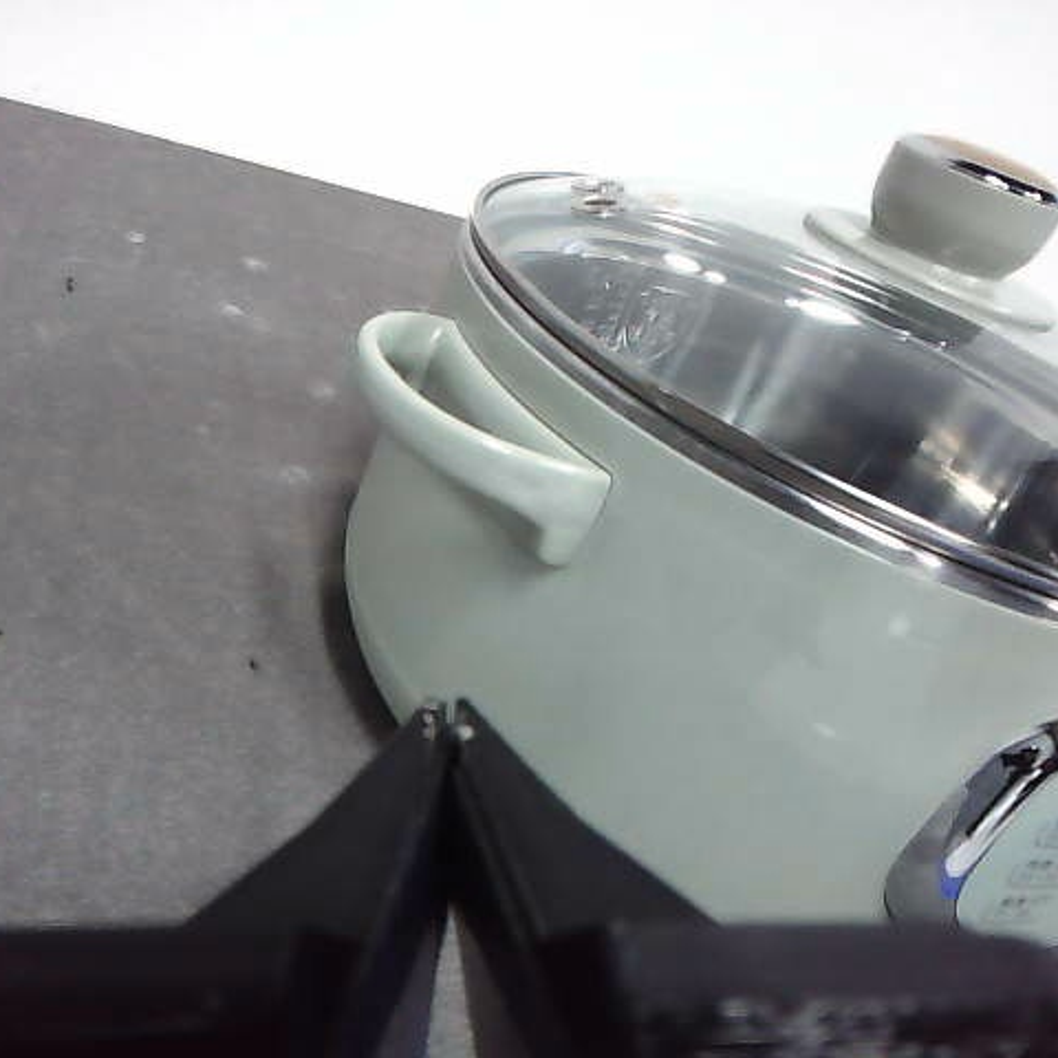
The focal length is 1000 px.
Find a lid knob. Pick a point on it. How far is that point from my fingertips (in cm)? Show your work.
Where the fingertips would meet: pixel (445, 732), depth ≈ 13.3 cm
Lid knob: pixel (955, 203), depth ≈ 25.1 cm
Ahead = object depth − fingertip depth = 25.1 − 13.3 = 11.8 cm
Right of the fingertips ≈ 12.7 cm
Down from the fingertips ≈ -10.8 cm
Distance = √(ahead² + right² + down²) = √(11.8² + 12.7² + (-10.8)²) = 20.4 cm
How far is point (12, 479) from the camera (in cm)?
34.4
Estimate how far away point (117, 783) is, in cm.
25.9
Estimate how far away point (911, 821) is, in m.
0.214
